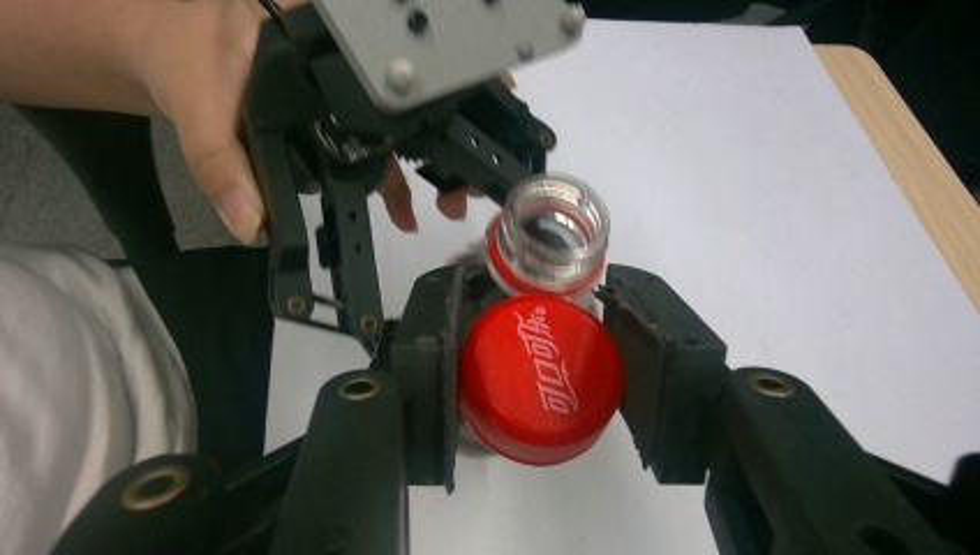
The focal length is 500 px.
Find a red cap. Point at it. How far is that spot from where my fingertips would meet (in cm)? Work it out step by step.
Where the fingertips would meet: pixel (528, 306), depth: about 11.2 cm
Red cap: pixel (537, 375), depth: about 8.6 cm
Forward = object depth - fingertip depth = 8.6 - 11.2 = -2.6 cm
Right of the fingertips: about -0.1 cm
Down from the fingertips: about 1.0 cm
Total distance = sqrt(forward^2 + right^2 + down^2) = sqrt((-2.6)^2 + (-0.1)^2 + 1.0^2) = 2.8 cm
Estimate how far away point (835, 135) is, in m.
0.443
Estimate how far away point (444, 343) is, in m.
0.074
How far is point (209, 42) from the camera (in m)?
0.170
